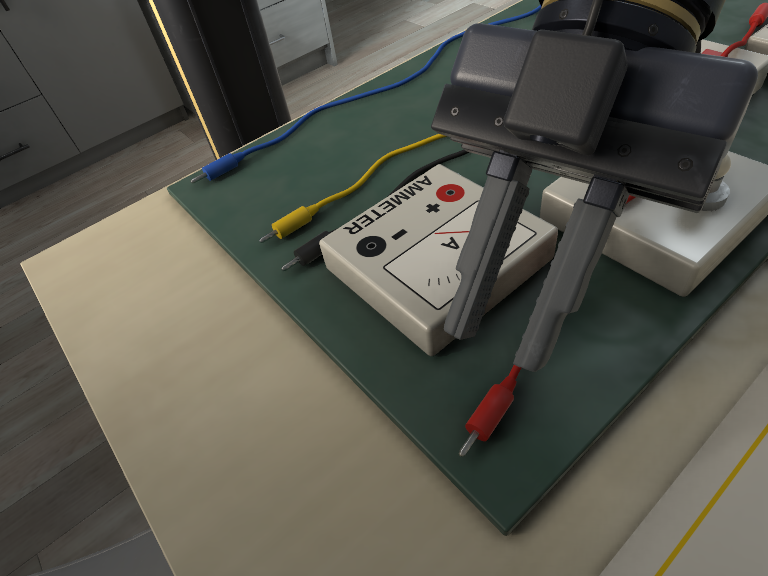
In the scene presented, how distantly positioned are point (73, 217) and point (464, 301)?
187.4 cm

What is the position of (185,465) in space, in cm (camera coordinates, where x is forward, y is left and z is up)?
(26.7, 10.2, -9.1)

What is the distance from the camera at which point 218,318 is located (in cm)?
33.2

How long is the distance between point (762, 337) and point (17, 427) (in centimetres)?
144.5

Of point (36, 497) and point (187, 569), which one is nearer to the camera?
point (187, 569)

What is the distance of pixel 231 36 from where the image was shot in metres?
0.886

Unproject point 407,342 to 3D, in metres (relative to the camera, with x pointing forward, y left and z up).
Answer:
(0.291, -0.013, -0.031)

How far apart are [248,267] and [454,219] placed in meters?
0.141

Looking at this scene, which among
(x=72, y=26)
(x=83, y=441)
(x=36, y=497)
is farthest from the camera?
(x=72, y=26)

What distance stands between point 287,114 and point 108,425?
2.851 feet

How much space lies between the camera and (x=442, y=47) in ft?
1.712

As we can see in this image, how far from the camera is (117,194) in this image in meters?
1.804

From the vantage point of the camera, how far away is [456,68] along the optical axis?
0.223 metres

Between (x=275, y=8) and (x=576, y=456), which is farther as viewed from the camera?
(x=275, y=8)

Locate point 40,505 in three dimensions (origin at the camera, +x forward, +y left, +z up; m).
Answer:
(1.077, 0.713, -0.451)

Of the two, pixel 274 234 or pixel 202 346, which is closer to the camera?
pixel 202 346

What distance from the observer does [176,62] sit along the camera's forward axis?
0.911m

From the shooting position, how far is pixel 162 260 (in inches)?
14.82

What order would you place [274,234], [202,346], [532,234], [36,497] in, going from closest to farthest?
[532,234] < [202,346] < [274,234] < [36,497]

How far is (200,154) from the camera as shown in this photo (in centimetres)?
191.0

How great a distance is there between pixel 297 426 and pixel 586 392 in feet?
0.487

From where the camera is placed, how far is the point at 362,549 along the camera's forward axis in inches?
9.05

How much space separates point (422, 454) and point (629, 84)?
0.184 meters
